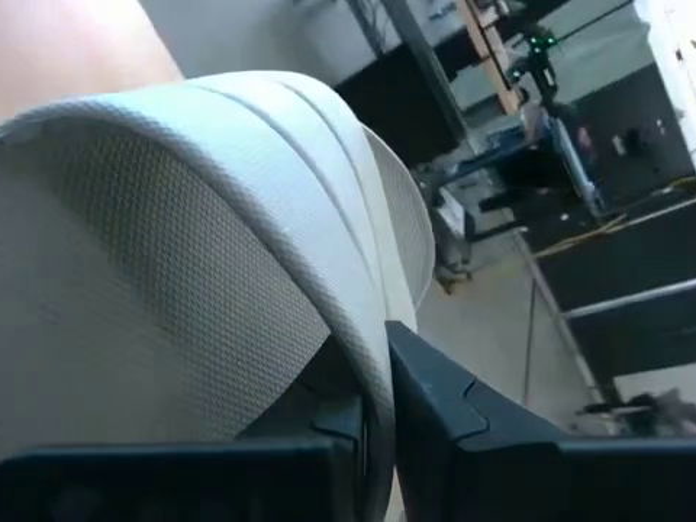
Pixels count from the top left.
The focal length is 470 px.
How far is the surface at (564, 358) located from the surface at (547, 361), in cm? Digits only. 56.8
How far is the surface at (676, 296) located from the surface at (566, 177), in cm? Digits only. 237.3
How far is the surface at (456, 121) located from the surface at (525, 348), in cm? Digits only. 232.8
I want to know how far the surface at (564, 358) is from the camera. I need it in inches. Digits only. 195.3
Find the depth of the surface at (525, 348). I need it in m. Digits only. 4.125
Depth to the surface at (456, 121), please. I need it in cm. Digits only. 266.1
